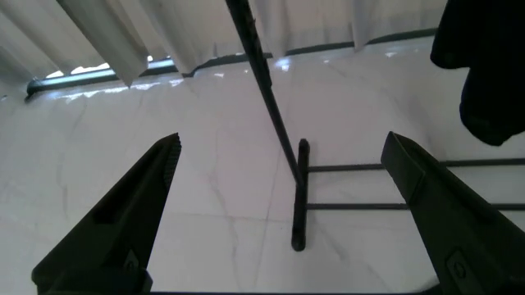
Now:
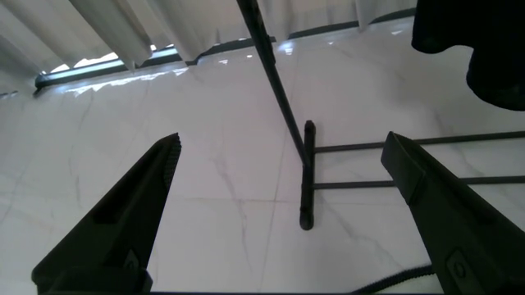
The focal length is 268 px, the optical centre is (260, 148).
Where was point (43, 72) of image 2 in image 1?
[37, 78]
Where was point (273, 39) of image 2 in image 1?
[270, 55]
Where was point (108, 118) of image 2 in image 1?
[101, 127]
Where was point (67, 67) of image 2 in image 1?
[62, 74]
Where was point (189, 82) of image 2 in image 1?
[184, 94]
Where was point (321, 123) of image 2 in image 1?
[316, 142]
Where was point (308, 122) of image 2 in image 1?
[303, 140]
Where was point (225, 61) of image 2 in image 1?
[222, 75]
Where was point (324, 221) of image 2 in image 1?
[316, 243]
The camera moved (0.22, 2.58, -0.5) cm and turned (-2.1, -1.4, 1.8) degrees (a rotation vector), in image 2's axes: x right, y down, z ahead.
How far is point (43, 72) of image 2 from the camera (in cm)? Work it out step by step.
Same point in image 1: (37, 78)
Lens distortion: small
With the camera's turn undone = (37, 78) rotated by (2.1, 1.4, -1.8) degrees = (44, 76)
Shift in y = 76 − 72 = 4 px, too small to triangulate
Depth ≈ 194.0 cm
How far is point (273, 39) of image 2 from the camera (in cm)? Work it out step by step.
Same point in image 1: (270, 55)
Lens distortion: small
With the camera's turn undone = (270, 55) rotated by (2.1, 1.4, -1.8) degrees = (274, 43)
Shift in y = 43 − 39 = 4 px, too small to triangulate
Depth ≈ 138.0 cm
